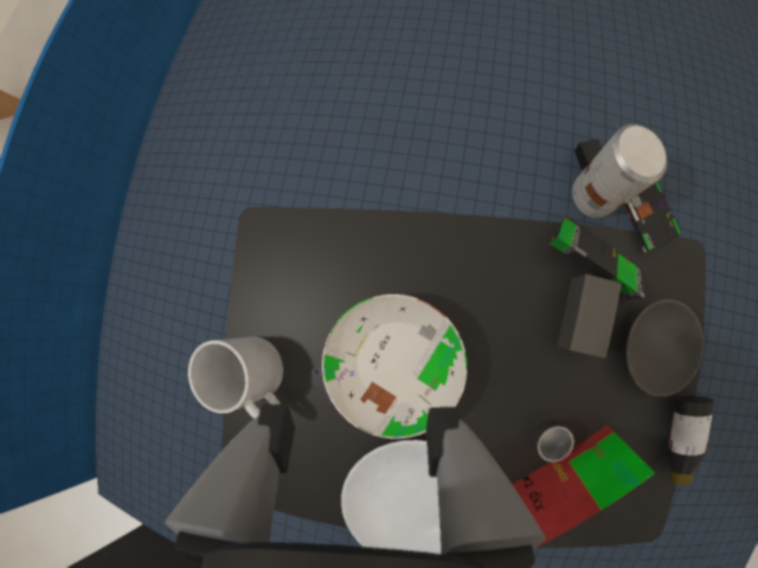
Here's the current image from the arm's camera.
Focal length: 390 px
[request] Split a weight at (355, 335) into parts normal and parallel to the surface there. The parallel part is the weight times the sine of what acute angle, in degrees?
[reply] 46 deg
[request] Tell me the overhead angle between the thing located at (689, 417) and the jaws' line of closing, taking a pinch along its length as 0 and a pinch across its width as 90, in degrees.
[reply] 87 deg
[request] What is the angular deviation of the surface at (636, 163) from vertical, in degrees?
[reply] 89 deg
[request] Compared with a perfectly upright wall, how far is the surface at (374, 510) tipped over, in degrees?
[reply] 57 deg
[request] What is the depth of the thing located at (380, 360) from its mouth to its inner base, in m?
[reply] 0.04 m
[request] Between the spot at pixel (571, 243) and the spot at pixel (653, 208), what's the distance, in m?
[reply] 0.12 m
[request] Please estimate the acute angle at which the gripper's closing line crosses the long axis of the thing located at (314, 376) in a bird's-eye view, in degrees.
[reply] 68 deg
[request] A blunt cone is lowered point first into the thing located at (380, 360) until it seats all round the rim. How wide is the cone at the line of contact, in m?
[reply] 0.14 m
